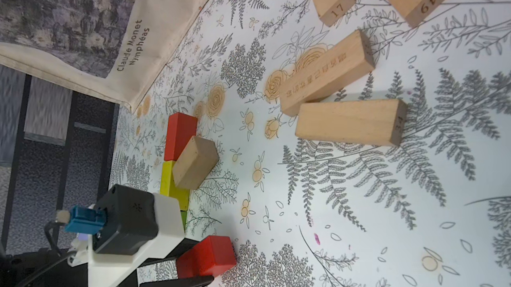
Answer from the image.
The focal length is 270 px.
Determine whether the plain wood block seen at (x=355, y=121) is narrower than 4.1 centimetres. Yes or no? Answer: yes
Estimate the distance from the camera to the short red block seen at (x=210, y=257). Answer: approximately 25.9 centimetres
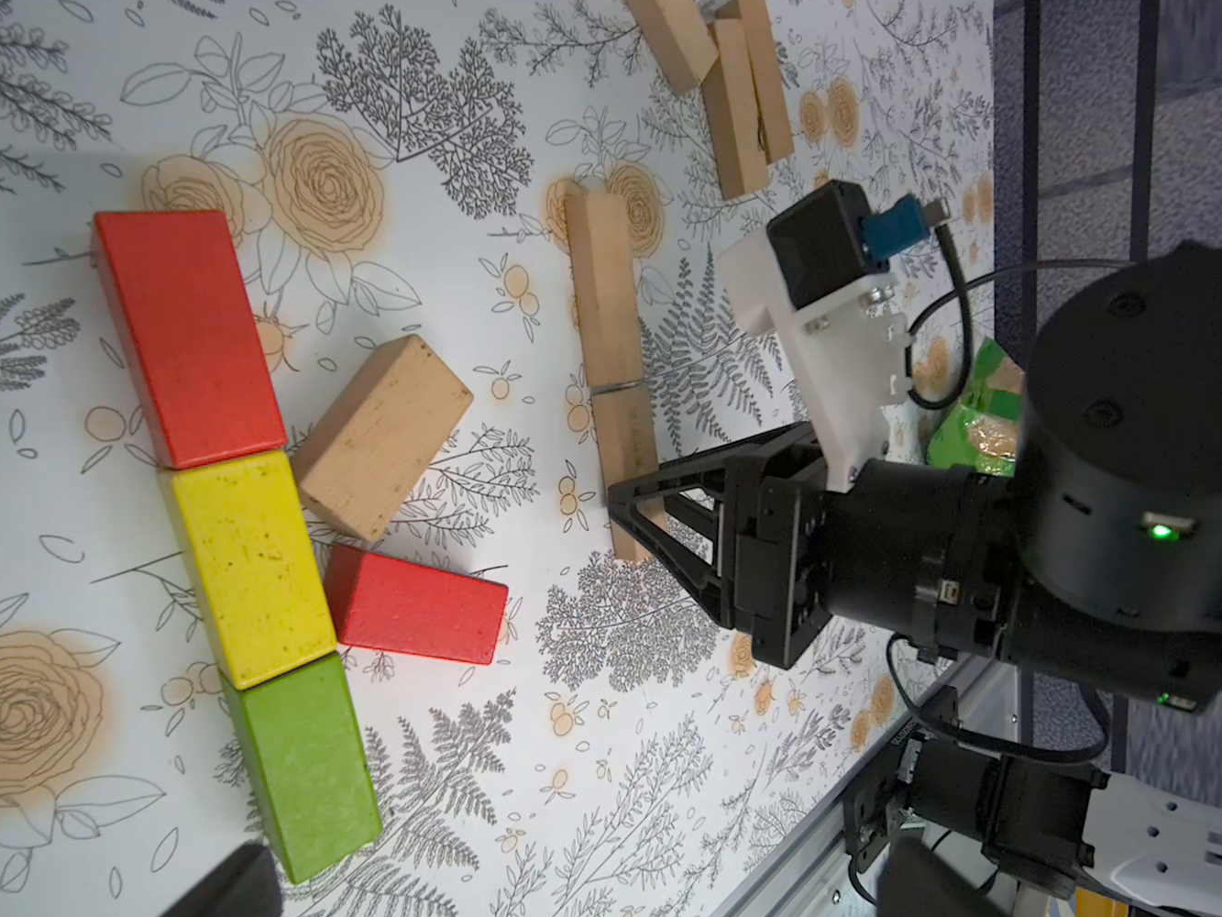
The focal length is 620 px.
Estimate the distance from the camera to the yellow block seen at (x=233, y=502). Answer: approximately 16.9 centimetres
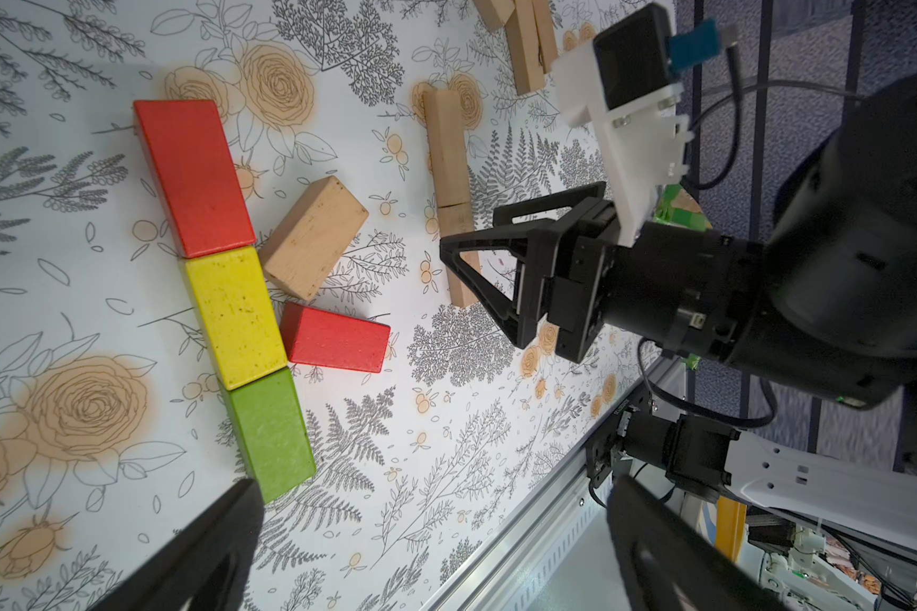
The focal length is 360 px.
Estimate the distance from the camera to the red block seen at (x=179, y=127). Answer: approximately 14.6 centimetres
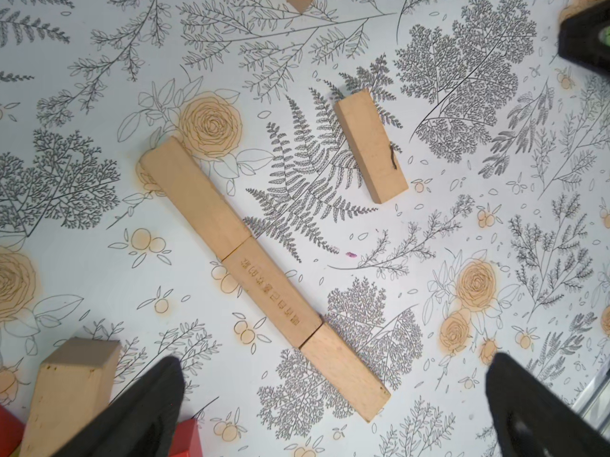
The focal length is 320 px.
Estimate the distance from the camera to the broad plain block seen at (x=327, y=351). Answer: approximately 21.7 centimetres
